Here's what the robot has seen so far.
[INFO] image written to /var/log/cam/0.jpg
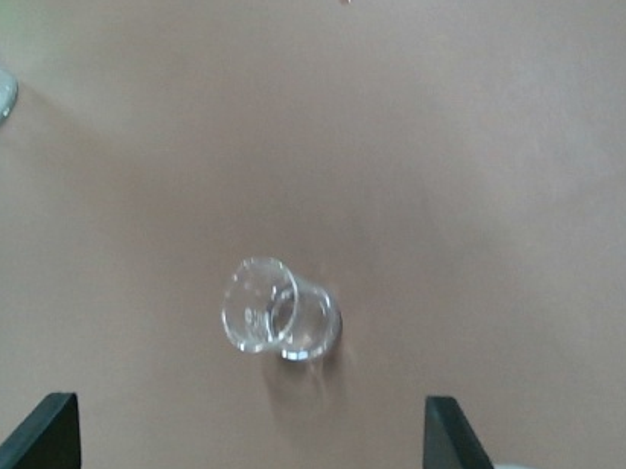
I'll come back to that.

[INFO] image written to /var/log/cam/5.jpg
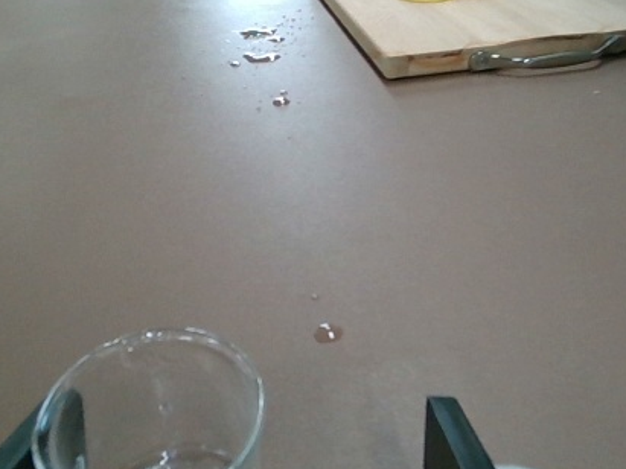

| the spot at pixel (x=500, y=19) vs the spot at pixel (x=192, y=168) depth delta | 12.2cm. |
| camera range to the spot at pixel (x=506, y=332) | 21.9cm. |
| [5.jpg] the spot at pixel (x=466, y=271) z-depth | 24.7cm. |
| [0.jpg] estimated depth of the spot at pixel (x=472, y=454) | 12.5cm. |
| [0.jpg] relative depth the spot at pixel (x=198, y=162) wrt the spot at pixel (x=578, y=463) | 17.9cm. |
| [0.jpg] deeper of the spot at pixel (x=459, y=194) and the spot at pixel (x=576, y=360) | The spot at pixel (x=459, y=194). |
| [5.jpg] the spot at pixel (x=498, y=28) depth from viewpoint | 43.4cm. |
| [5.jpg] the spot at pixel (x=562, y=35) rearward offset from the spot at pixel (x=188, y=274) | 16.0cm. |
